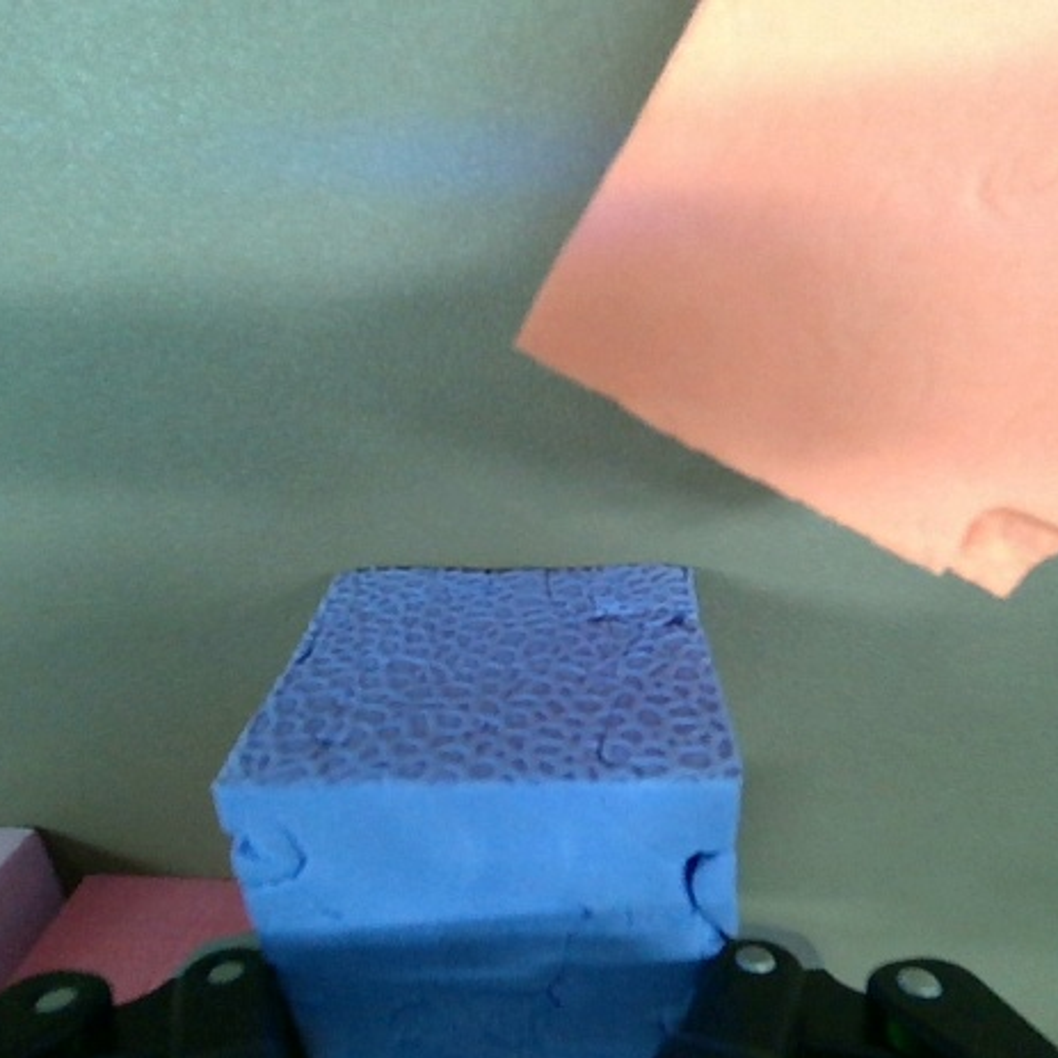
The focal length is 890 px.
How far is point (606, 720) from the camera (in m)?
0.107
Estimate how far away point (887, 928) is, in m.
0.180
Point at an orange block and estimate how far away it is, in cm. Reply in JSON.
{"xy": [938, 263], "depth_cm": 7.6}
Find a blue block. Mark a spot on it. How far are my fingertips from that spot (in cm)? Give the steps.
Where the fingertips would meet: at (516, 873), depth ≈ 16.4 cm
Blue block: at (481, 794), depth ≈ 9.7 cm
Ahead = object depth − fingertip depth = 9.7 − 16.4 = -6.7 cm
Right of the fingertips ≈ 0.1 cm
Down from the fingertips ≈ -3.3 cm
Total distance = √(ahead² + right² + down²) = √((-6.7)² + 0.1² + (-3.3)²) = 7.5 cm
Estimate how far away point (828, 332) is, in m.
0.079
